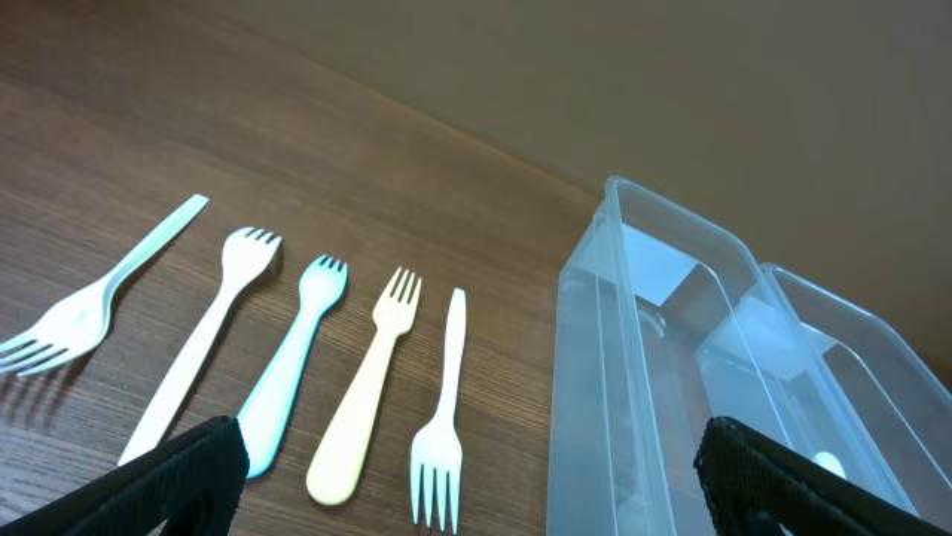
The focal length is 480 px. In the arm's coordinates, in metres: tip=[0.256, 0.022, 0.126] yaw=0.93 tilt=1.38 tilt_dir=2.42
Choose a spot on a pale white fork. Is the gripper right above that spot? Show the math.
Pale white fork: at (67, 332)
Where the gripper would land: below the picture
Gap right in the picture ≈ -0.140 m
Gap up in the picture ≈ 0.096 m
Picture right, in the arm's axes = (cos(yaw), sin(yaw)) = (cos(0.93), sin(0.93)) = (0.598, 0.802)
Picture up, in the arm's axes = (-sin(yaw), cos(yaw)) = (-0.802, 0.598)
Move = gap right · picture right + gap up · picture up = -0.140 · (0.598, 0.802) + 0.096 · (-0.802, 0.598) = (-0.161, -0.055) m
New position = tip + move = (0.256, 0.022) + (-0.161, -0.055) = (0.095, -0.033) m
Distance to move = √((-0.161)² + (-0.055)²) = 0.170 m
Lined up (within 0.02 m)? 0.170 ≥ 0.02, so no
